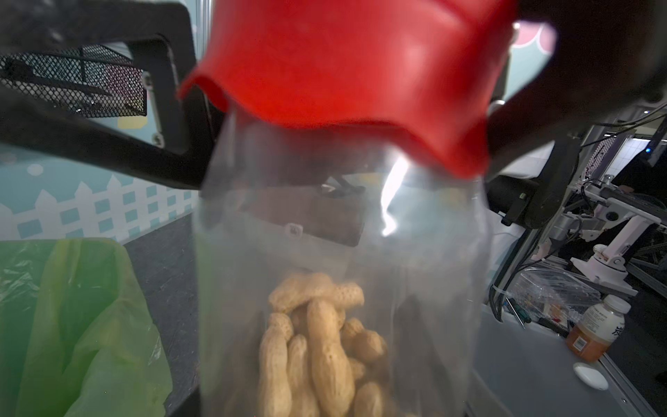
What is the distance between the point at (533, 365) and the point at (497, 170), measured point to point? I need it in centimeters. Approximately 72.7 cm
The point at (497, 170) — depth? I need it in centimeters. Approximately 7.5 cm
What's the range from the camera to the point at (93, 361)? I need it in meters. Approximately 0.150 m
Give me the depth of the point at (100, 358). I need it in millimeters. Approximately 150 mm
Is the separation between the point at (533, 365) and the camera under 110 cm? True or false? True
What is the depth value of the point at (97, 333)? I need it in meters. Approximately 0.163 m
